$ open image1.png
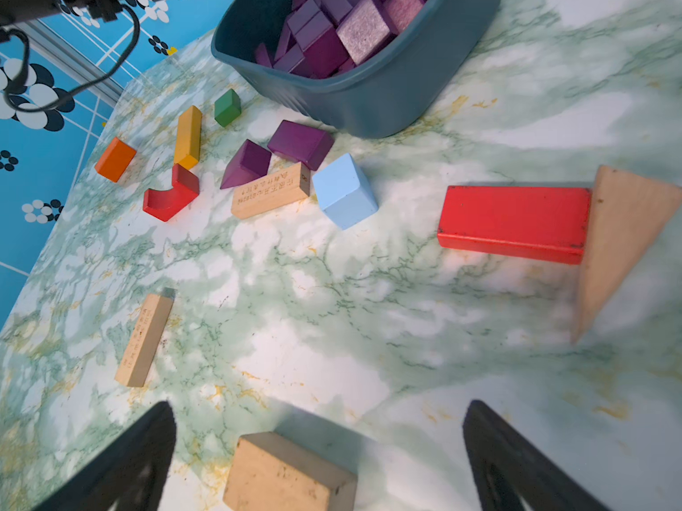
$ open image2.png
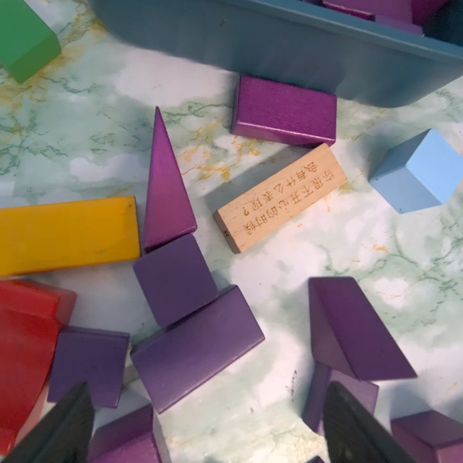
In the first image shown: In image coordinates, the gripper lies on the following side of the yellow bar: right.
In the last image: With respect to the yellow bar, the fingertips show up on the right side of the frame.
